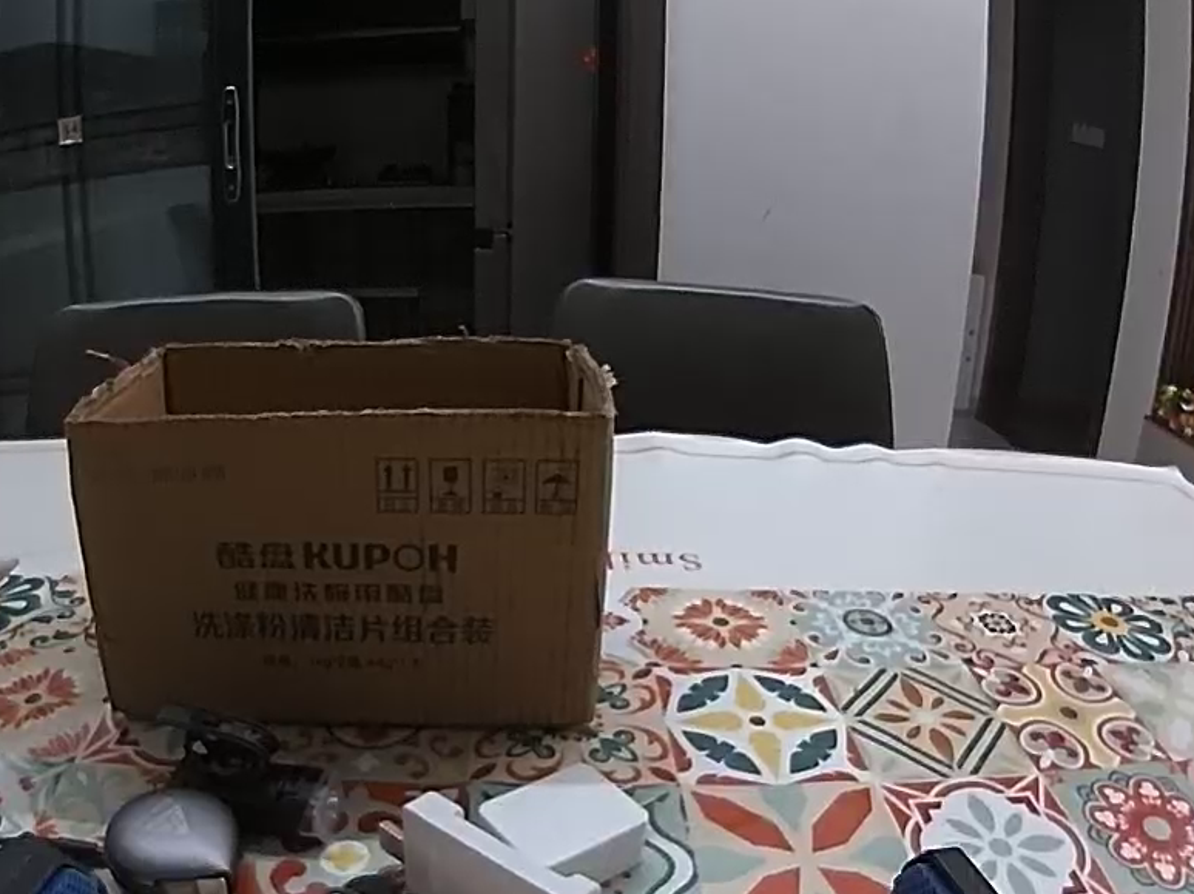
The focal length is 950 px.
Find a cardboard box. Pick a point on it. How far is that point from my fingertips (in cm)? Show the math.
Where the fingertips would meet: pixel (498, 849), depth: about 12.9 cm
Cardboard box: pixel (318, 531), depth: about 37.7 cm
Ahead = object depth - fingertip depth = 37.7 - 12.9 = 24.8 cm
Right of the fingertips: about -7.0 cm
Down from the fingertips: about -5.9 cm
Total distance = sqrt(ahead^2 + right^2 + down^2) = sqrt(24.8^2 + (-7.0)^2 + (-5.9)^2) = 26.4 cm
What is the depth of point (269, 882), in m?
0.34
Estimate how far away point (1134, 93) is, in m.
2.21
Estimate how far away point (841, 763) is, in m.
0.41
